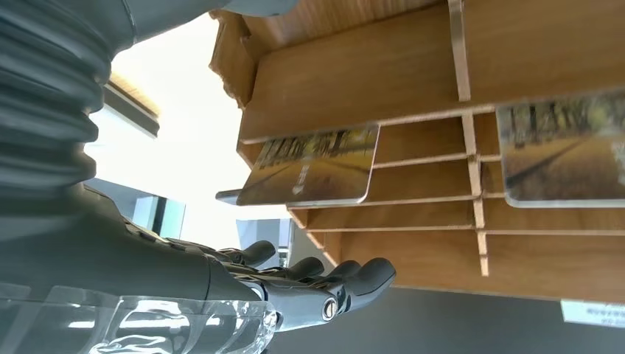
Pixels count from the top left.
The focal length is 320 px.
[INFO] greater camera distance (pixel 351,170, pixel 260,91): pixel 260,91
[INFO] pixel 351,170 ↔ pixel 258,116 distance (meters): 0.066
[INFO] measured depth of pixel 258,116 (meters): 0.162
